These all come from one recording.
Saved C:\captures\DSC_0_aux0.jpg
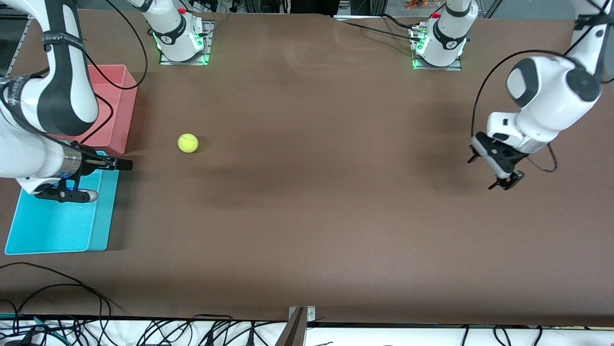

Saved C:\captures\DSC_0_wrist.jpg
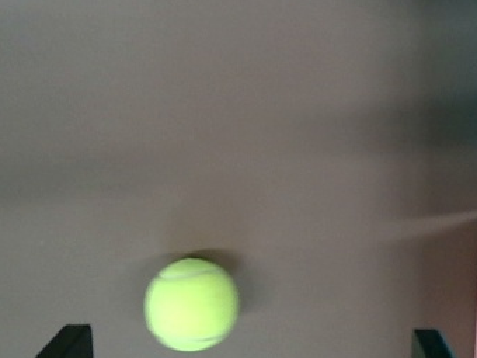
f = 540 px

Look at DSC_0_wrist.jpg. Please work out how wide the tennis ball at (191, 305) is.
2.8 inches
